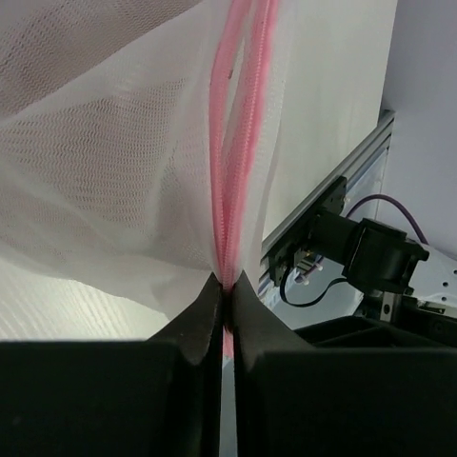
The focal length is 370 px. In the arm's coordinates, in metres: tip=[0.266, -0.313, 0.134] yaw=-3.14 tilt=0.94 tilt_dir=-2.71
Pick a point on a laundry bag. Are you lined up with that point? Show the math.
Laundry bag: pixel (83, 153)
Spot straight below the gripper: (62, 195)
Error right in the picture: about 0.017 m
Error up in the picture: about 0.021 m
Picture right, in the arm's axes = (cos(yaw), sin(yaw)) = (cos(-3.14), sin(-3.14)) = (-1.000, -0.002)
Picture up, in the arm's axes = (-sin(yaw), cos(yaw)) = (0.002, -1.000)
Move = error right * picture right + error up * picture up = 0.017 * (-1.000, -0.002) + 0.021 * (0.002, -1.000) = (-0.017, -0.021) m
New position = tip + move = (0.266, -0.313) + (-0.017, -0.021) = (0.249, -0.334) m
Length of the move = sqrt((-0.017)^2 + (-0.021)^2) = 0.027 m
Lined up (within 0.02 m)? 0.027 >= 0.02, so no
